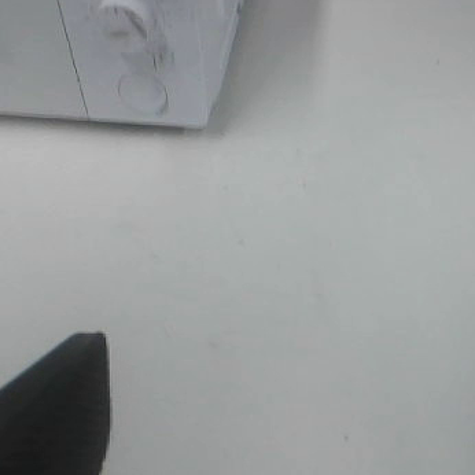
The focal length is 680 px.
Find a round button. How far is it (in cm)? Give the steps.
Location: (140, 91)
Edge pixels: (118, 94), (166, 94)
Size in the image = 166 - 118 = 48 px
Real size: about 3.6 cm
Depth = focal length * real size / size in the image = 680 * 3.6 / 48 = 51.0 cm
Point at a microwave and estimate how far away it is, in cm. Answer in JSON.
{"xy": [83, 8], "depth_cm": 46.4}
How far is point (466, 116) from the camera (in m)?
0.582
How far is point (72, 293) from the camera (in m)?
0.447
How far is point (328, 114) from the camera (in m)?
0.577
